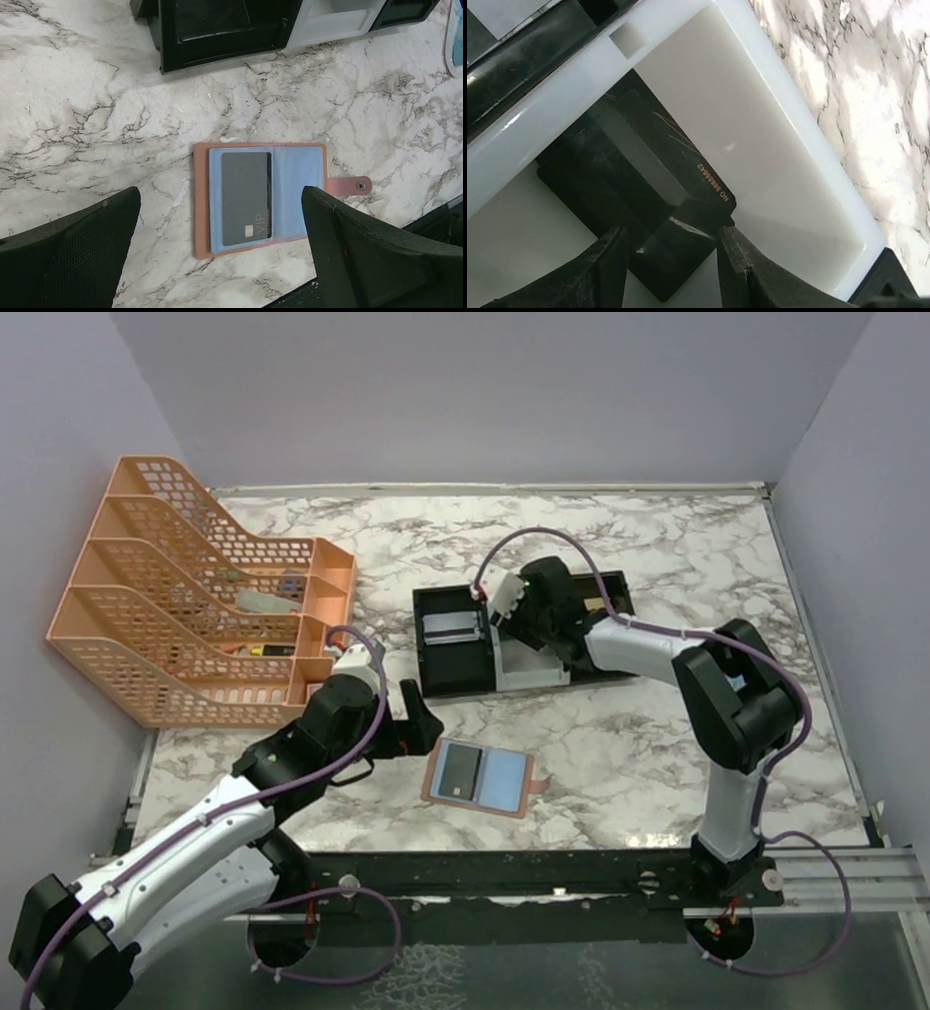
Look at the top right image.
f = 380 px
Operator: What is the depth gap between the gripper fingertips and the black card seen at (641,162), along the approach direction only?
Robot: The remaining forward travel before the fingers are even with the black card seen at (641,162) is 3.4 cm.
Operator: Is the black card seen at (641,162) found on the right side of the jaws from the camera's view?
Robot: no
